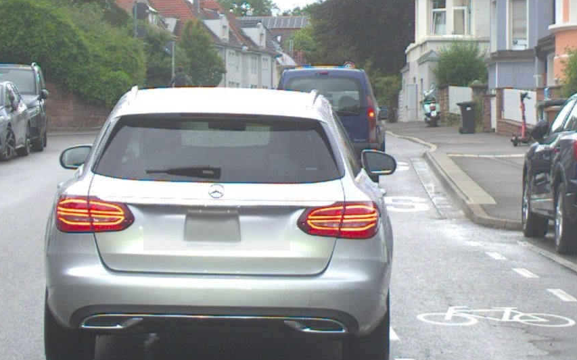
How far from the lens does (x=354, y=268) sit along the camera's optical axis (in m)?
10.9

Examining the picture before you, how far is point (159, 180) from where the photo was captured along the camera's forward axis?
1098cm

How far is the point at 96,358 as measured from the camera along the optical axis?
11.5 meters

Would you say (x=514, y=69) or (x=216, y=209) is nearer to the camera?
(x=216, y=209)

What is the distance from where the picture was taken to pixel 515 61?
72.4 meters

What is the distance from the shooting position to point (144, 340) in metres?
11.0

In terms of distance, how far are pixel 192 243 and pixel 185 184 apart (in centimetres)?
27

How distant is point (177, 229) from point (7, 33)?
56.1m

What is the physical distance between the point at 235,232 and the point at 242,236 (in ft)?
7.59

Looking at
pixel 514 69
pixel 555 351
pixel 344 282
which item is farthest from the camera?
pixel 514 69

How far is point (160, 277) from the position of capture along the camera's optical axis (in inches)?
425

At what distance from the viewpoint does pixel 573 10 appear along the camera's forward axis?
228 feet

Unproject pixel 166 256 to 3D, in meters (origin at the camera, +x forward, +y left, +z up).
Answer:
(10.87, 0.57, -0.35)

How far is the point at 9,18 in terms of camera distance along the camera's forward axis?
66.3 metres

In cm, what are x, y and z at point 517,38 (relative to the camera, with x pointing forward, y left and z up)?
(7129, -707, 431)

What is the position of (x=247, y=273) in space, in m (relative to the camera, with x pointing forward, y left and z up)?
(10.80, 0.19, -0.43)

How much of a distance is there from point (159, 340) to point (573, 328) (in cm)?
419

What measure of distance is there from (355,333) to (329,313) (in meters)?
0.15

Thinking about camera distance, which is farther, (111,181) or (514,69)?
(514,69)

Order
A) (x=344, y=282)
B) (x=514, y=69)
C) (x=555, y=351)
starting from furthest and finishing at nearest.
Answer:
(x=514, y=69), (x=555, y=351), (x=344, y=282)

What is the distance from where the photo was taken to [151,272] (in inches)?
426

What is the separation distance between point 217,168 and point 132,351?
94 centimetres
